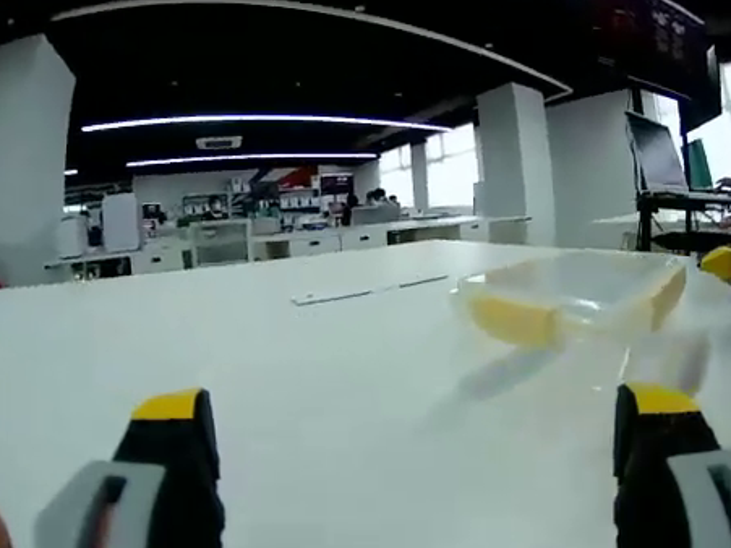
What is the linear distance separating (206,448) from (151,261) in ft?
8.280

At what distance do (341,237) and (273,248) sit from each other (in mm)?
733

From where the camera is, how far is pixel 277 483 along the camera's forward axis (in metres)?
0.208

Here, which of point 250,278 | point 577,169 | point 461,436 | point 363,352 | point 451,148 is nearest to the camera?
point 461,436

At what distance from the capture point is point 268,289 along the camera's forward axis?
0.773 m

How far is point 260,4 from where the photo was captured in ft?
6.964

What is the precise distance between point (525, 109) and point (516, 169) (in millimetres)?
841

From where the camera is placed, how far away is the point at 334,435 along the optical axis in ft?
0.840

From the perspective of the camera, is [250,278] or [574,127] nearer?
[250,278]

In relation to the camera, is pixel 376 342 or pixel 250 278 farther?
pixel 250 278

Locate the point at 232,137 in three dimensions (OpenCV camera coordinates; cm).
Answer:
(-233.1, -223.6, 518.1)

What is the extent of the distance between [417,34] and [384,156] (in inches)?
95.97

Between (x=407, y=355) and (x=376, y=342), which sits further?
(x=376, y=342)

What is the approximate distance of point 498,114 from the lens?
389.0 centimetres

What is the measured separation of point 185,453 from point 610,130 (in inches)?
204.54

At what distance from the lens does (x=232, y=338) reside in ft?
1.672

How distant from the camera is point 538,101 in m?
3.786

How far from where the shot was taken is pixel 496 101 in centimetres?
383.7

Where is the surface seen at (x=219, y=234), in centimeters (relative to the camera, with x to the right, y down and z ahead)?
(-103.2, -25.2, 224.1)

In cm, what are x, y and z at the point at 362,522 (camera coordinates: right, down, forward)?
(-0.8, 15.0, 16.6)

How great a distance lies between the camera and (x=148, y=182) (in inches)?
204.60

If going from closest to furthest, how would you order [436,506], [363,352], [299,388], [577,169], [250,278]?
[436,506]
[299,388]
[363,352]
[250,278]
[577,169]

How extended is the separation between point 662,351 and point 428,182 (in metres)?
5.383
